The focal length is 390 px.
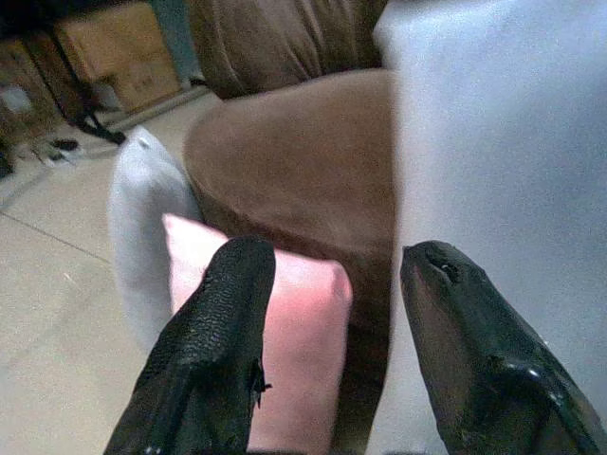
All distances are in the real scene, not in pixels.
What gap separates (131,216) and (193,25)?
37.6cm

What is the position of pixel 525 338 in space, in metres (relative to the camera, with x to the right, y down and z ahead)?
(0.036, 0.018, 0.063)

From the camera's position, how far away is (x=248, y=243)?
0.090m

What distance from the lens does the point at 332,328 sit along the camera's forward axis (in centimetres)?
38.1

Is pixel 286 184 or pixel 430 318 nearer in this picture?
pixel 430 318

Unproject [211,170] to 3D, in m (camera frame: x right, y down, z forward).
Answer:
(-0.136, -0.080, 0.543)

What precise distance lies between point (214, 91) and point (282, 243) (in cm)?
45.0

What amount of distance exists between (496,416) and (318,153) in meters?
0.432

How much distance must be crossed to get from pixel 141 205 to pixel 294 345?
312 mm

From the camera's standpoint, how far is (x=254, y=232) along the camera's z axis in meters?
0.494

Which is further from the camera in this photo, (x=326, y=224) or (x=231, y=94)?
(x=231, y=94)

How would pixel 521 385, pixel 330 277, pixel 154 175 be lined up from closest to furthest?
pixel 521 385
pixel 330 277
pixel 154 175

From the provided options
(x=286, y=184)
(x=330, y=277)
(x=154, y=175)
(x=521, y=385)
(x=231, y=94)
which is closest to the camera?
(x=521, y=385)

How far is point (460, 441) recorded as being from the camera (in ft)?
0.221

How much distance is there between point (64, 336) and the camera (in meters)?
0.840

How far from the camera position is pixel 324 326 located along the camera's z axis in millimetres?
379

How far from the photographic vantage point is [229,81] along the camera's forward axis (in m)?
0.732

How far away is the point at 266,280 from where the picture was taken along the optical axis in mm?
81

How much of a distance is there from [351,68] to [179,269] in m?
0.579

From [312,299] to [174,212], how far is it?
29.3 cm

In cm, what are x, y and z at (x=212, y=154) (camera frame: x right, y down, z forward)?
(-13.8, -10.6, 55.9)

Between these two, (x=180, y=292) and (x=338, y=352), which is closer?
(x=338, y=352)

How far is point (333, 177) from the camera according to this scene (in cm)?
44.1
